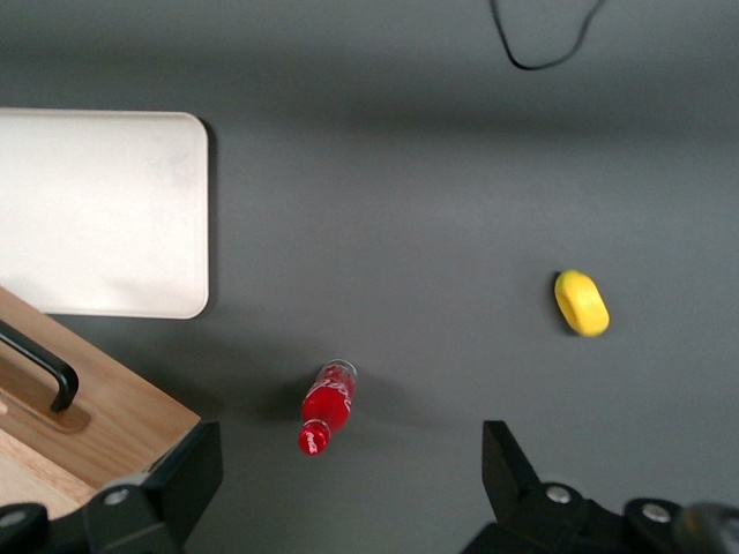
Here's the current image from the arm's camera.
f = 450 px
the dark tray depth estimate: Not found
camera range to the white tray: 59.6 cm
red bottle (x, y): (327, 406)
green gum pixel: Can't see any green gum
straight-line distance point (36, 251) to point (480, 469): 68.1 cm
